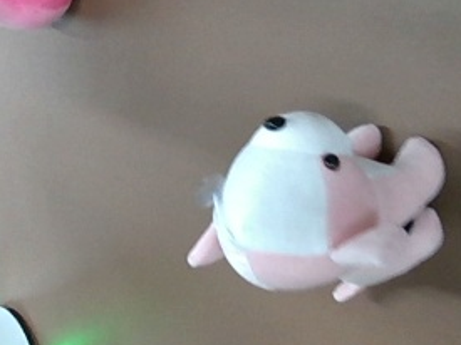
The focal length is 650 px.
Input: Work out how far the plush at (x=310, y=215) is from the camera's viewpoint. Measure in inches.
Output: About 15.2 inches.
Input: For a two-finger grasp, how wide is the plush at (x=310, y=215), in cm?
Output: About 10.3 centimeters.
